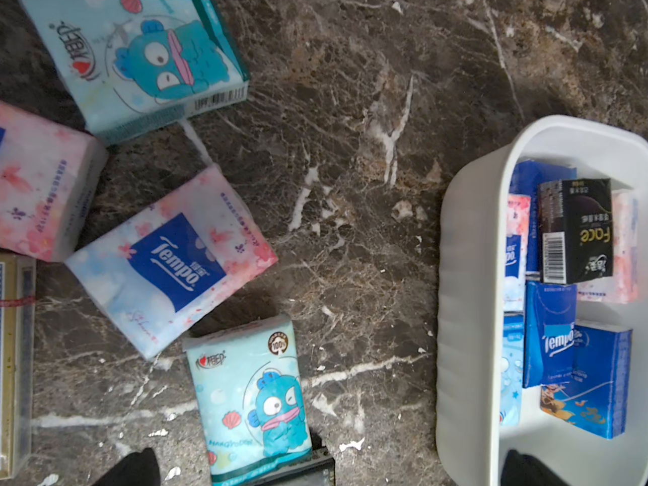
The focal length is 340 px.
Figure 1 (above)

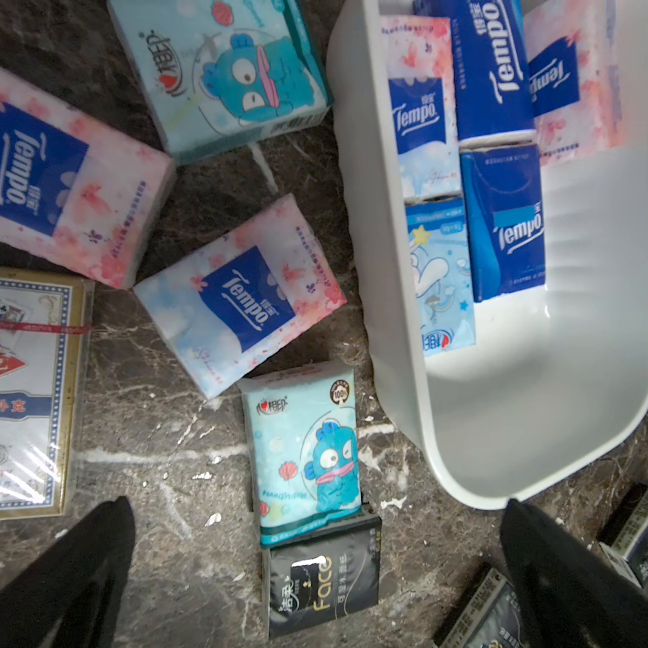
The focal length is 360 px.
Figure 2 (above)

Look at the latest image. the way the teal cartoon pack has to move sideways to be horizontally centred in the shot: right.
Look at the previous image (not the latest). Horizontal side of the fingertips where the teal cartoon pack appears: left
